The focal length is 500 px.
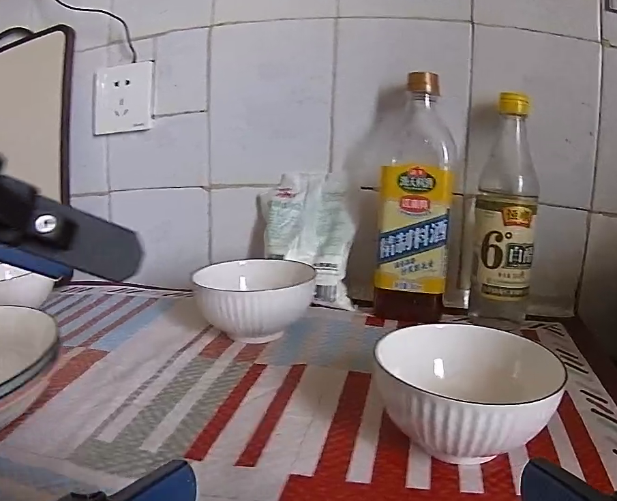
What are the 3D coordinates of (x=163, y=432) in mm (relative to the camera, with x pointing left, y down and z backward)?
(98, 116, -311)

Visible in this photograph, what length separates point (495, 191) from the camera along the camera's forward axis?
0.49m

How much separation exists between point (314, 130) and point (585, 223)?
0.33 metres

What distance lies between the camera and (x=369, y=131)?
0.56 m

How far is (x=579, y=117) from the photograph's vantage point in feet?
1.66

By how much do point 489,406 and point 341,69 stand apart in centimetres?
43.7

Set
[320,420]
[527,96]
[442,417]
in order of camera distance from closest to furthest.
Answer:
1. [442,417]
2. [320,420]
3. [527,96]

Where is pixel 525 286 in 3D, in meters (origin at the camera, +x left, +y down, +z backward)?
(-0.224, 0.032, -0.493)

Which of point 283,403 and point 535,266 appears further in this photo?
point 535,266

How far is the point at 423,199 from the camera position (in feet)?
1.63

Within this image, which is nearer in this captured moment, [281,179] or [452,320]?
[452,320]

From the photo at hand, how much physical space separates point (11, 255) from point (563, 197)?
544mm

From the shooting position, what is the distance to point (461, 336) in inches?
13.31

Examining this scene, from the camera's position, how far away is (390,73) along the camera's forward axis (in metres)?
0.55

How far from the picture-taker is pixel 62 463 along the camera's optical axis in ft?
0.89

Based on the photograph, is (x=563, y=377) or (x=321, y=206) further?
(x=321, y=206)

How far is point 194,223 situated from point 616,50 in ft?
1.81

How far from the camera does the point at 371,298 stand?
1.939 feet

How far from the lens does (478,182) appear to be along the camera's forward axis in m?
0.55

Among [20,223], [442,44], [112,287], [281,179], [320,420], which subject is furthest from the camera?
[112,287]

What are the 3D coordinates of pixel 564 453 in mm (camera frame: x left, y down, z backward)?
(-165, 126, -277)

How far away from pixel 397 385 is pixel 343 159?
36.3cm

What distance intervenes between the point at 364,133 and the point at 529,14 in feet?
0.79
